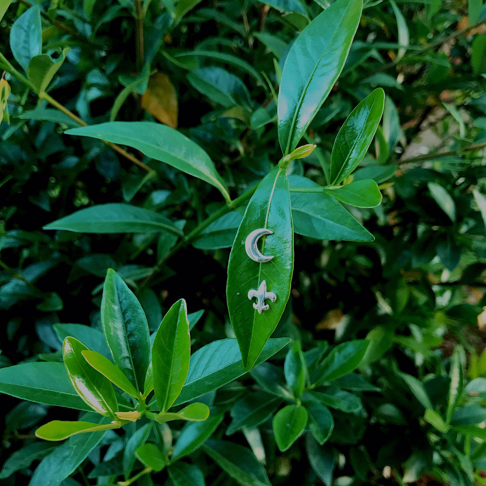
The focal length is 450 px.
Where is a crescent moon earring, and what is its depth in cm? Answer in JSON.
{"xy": [253, 244], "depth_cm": 14.1}
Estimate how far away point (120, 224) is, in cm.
20.9
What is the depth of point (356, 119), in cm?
15.3
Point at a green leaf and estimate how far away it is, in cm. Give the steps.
Position in the image: (261, 273)
Edges: (246, 369), (277, 168)
Apparent size = √((277 - 246)² + (369 - 168)²) = 203 px
Physical size ≈ 6.3 cm
Depth = focal length · physical size / apparent size = 450 · 6.3 / 203 = 14.0 cm
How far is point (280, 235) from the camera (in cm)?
14.0
